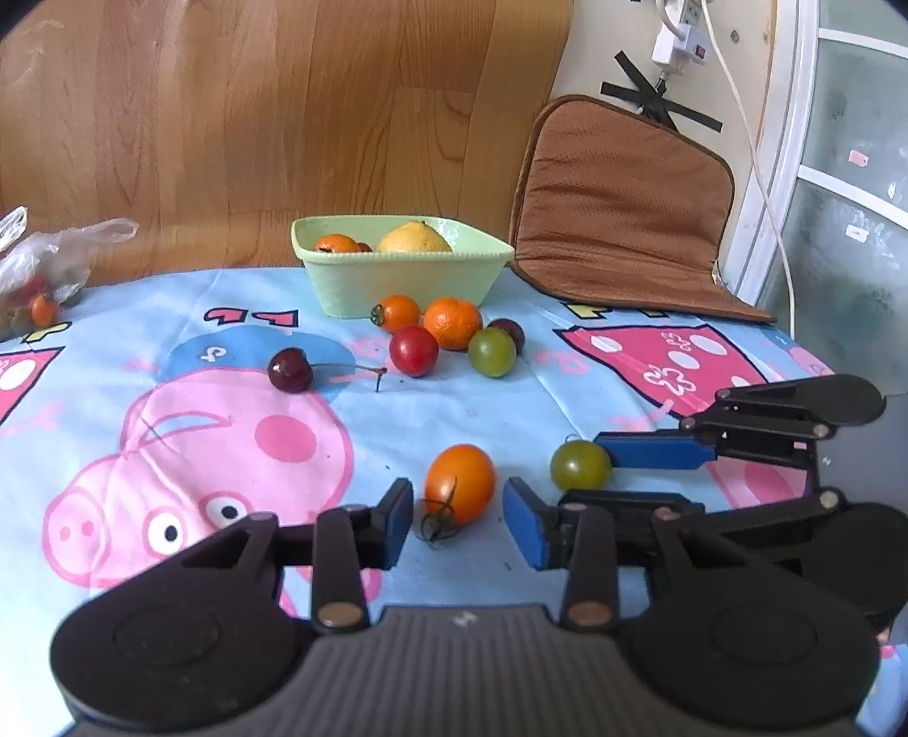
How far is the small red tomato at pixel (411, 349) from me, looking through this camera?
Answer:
23.7 centimeters
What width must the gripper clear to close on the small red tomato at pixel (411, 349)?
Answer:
3.0 centimeters
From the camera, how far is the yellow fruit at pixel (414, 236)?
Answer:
31.7 centimeters
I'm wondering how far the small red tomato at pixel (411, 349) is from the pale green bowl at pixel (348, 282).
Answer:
8.4 centimeters
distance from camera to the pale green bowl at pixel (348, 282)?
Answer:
28.0 centimeters
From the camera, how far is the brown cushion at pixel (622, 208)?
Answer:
49.7 centimeters
